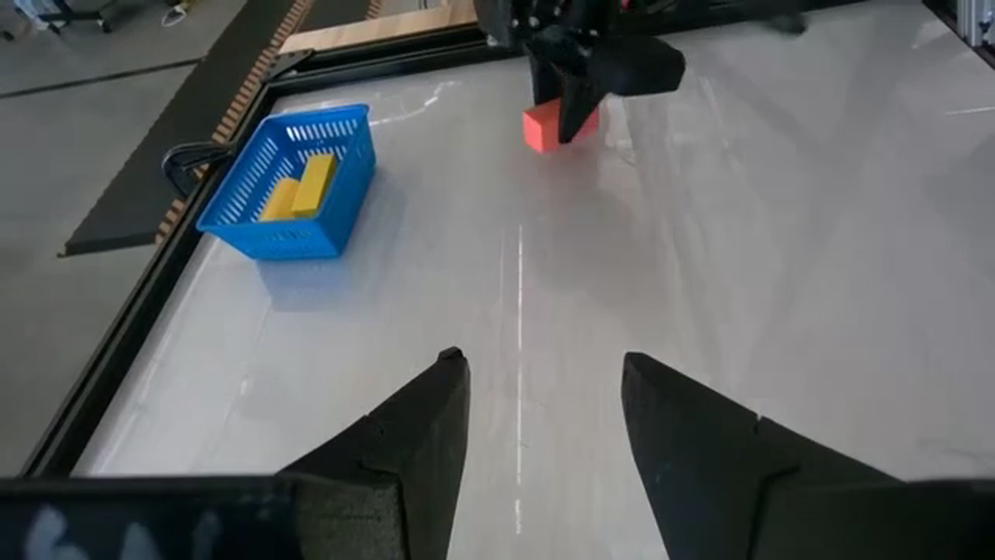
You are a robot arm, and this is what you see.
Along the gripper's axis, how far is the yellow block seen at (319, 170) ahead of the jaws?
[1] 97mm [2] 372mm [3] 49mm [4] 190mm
2

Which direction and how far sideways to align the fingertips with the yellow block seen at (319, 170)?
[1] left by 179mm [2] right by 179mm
1

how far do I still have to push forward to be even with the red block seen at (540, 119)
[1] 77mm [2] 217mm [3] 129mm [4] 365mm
4

